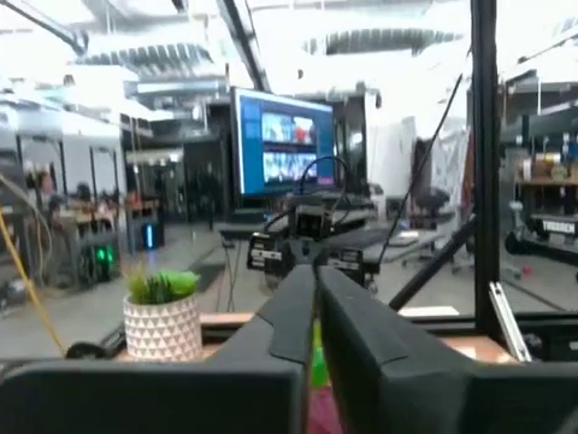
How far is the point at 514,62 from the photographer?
520.6 centimetres

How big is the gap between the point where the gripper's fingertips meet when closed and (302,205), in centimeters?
54.2

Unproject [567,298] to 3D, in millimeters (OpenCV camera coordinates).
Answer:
(2553, 746, 3619)

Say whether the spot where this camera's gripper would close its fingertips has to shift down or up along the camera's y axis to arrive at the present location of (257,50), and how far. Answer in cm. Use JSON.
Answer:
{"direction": "up", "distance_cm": 217.0}

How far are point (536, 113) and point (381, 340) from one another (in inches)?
256.07

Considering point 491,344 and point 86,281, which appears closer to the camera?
point 491,344

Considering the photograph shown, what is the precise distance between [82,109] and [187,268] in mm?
2579

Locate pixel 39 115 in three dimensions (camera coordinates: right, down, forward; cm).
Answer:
(-318.6, -129.7, 483.7)

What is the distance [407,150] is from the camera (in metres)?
5.292

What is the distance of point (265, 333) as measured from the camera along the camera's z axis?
6.8 cm

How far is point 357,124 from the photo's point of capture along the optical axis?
5392mm

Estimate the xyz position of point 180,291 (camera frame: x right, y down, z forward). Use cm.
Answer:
(-18.9, 12.8, 66.7)

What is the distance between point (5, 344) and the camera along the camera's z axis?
2966 mm

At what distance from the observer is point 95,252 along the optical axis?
15.307ft

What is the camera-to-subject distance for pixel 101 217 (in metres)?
5.210

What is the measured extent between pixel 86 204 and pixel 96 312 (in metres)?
1.965

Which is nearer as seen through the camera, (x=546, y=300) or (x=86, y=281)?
(x=546, y=300)

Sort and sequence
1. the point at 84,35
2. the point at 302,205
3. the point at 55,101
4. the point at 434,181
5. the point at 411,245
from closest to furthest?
the point at 302,205 → the point at 411,245 → the point at 84,35 → the point at 55,101 → the point at 434,181

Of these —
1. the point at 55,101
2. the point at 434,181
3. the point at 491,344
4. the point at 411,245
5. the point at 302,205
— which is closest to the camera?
the point at 302,205

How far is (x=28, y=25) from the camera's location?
4309mm

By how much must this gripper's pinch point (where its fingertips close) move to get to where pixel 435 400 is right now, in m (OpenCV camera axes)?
(0.010, 0.000, -0.067)

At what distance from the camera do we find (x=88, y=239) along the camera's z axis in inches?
184.65

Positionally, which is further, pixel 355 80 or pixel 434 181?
pixel 434 181

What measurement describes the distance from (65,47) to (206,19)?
180.5 centimetres

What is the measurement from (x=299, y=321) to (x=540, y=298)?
432.1 cm

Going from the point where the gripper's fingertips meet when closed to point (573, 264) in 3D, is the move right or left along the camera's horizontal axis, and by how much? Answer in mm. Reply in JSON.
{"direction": "right", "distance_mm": 594}

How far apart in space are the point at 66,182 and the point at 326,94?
12.003 feet
